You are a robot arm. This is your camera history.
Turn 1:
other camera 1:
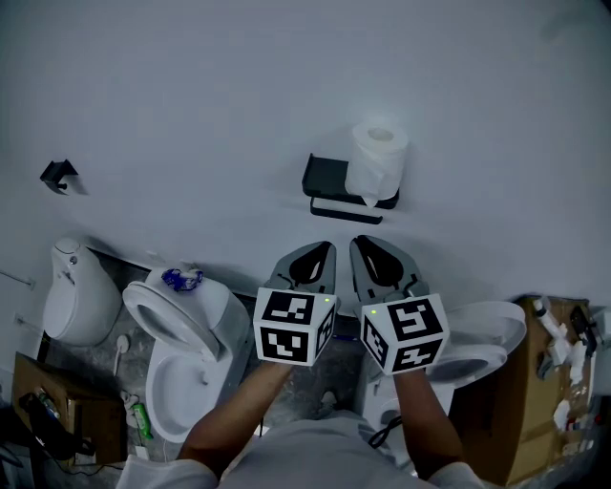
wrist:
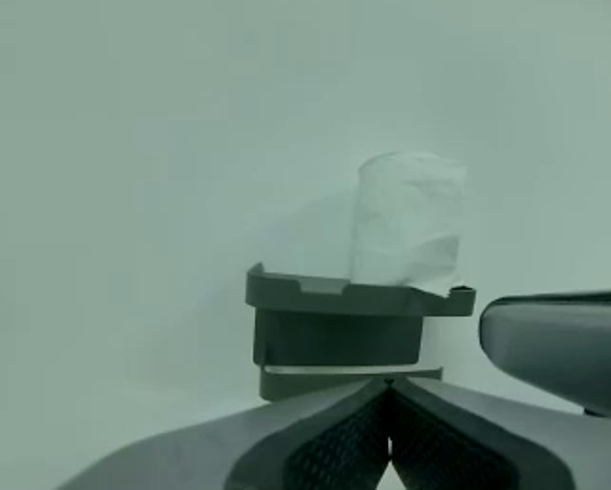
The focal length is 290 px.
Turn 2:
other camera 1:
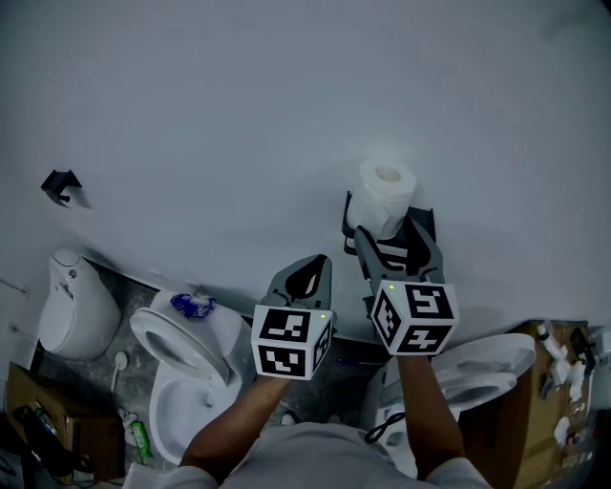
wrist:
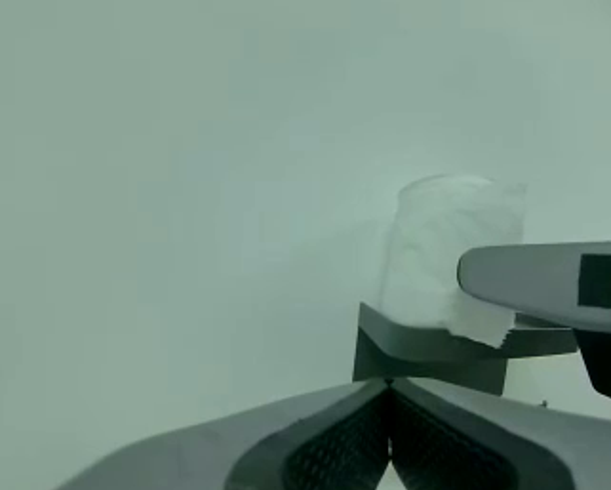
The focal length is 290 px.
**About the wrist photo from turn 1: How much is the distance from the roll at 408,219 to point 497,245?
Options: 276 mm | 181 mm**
181 mm

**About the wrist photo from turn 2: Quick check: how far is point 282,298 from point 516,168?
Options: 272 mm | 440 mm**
272 mm

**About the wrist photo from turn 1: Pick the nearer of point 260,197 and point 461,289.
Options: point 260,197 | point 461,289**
point 461,289

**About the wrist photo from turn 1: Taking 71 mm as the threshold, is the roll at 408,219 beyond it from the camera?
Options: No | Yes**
Yes

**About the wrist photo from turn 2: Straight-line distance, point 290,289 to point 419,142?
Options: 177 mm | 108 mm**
177 mm

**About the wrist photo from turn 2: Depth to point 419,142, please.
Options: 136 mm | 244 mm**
244 mm

